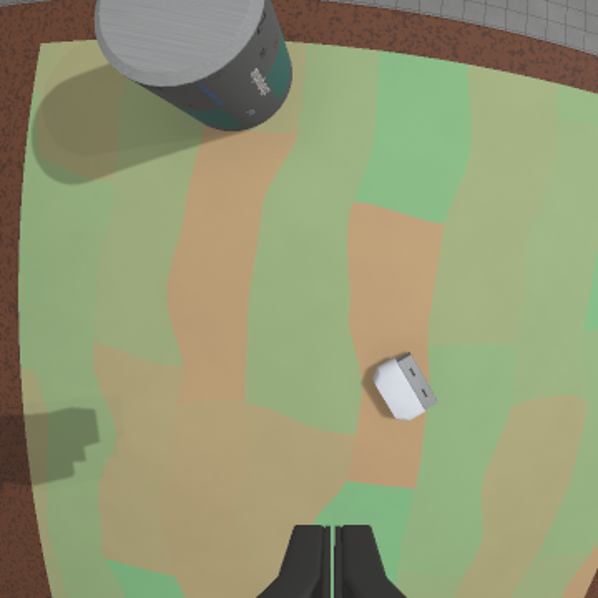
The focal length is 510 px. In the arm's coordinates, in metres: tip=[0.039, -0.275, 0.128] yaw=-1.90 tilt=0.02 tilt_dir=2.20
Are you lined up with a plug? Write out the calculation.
Plug: at (404, 387)
Where the gripper would land: (336, 349)
Error right in the picture ≈ 0.040 m
Error up in the picture ≈ -0.020 m
Picture right, in the arm's axes = (cos(yaw), sin(yaw)) = (cos(-1.90), sin(-1.90)) = (-0.323, -0.946)
Picture up, in the arm's axes = (-sin(yaw), cos(yaw)) = (0.946, -0.323)
Move = error right × picture right + error up × picture up = 0.040 × (-0.323, -0.946) + (-0.020) × (0.946, -0.323) = (-0.032, -0.031) m
Goal = tip + move = (0.039, -0.275) + (-0.032, -0.031) = (0.007, -0.306) m
Length of the move = √((-0.032)² + (-0.031)²) = 0.045 m
Lined up (within 0.02 m)? 0.045 ≥ 0.02, so no
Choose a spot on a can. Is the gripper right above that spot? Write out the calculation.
Can: at (201, 55)
Where the gripper would land: (336, 349)
Error right in the picture ≈ -0.045 m
Error up in the picture ≈ 0.136 m
Picture right, in the arm's axes = (cos(yaw), sin(yaw)) = (cos(-1.90), sin(-1.90)) = (-0.323, -0.946)
Picture up, in the arm's axes = (-sin(yaw), cos(yaw)) = (0.946, -0.323)
Move = error right × picture right + error up × picture up = -0.045 × (-0.323, -0.946) + 0.136 × (0.946, -0.323) = (0.143, -0.001) m
Goal = tip + move = (0.039, -0.275) + (0.143, -0.001) = (0.182, -0.276) m
Length of the move = √(0.143² + (-0.001)²) = 0.143 m
Lined up (within 0.02 m)? 0.143 ≥ 0.02, so no
